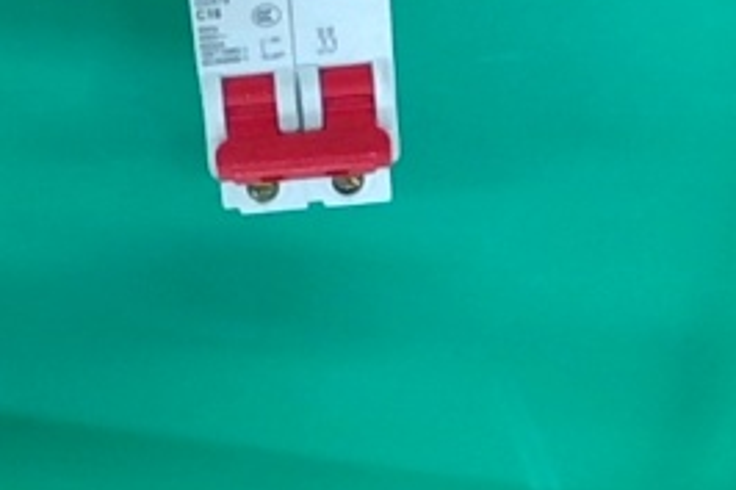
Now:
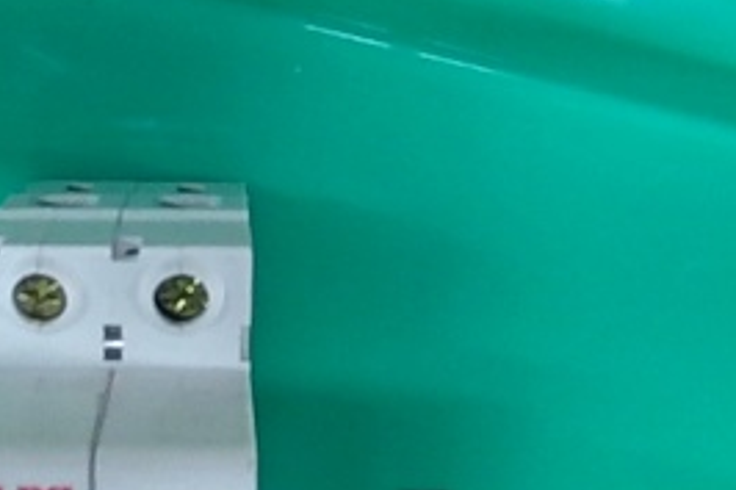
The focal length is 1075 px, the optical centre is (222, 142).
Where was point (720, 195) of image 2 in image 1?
out of view
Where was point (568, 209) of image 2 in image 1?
out of view
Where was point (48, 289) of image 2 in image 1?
out of view
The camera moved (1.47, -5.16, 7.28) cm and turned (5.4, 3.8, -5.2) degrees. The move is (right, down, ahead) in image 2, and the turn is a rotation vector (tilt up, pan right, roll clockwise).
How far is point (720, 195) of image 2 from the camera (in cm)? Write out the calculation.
Same point in image 1: out of view, so can't triangulate
Estimated depth ≈ 17.5 cm
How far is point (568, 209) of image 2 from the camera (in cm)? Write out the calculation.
Same point in image 1: out of view, so can't triangulate
Estimated depth ≈ 17.6 cm
